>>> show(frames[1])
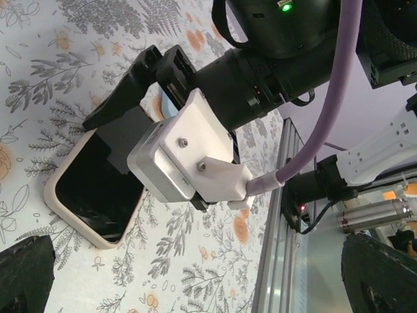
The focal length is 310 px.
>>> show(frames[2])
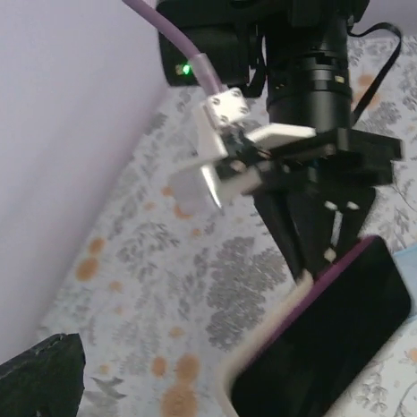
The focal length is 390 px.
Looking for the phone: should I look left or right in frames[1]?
Left
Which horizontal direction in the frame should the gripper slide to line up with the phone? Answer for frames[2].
Right
